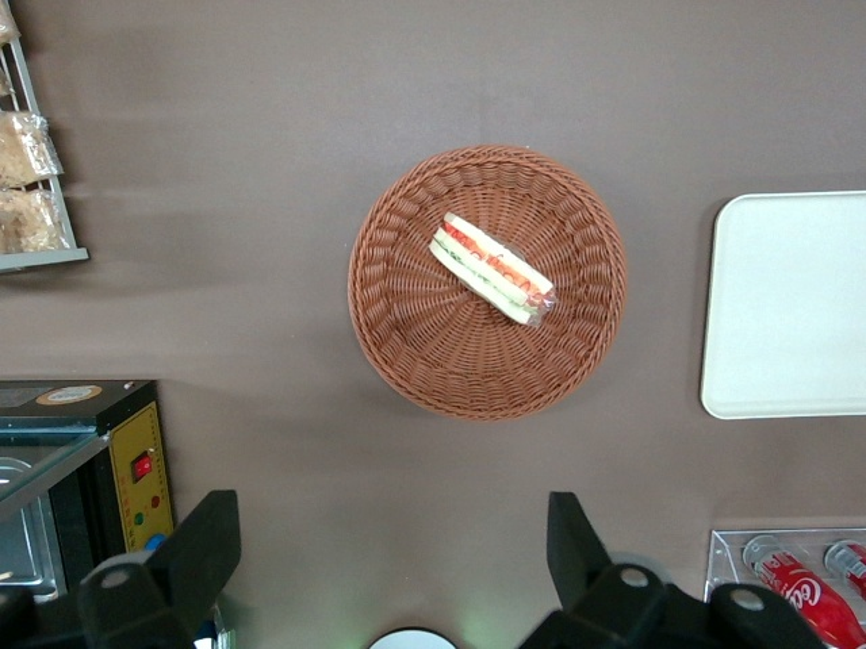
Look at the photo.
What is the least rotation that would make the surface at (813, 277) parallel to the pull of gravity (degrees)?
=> 90°
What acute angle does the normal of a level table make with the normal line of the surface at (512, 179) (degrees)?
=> 58°
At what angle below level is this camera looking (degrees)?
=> 78°
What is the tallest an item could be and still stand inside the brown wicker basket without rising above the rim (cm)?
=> 5 cm
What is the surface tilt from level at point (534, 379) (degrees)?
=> 46°
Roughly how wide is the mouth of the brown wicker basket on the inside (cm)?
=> 27 cm
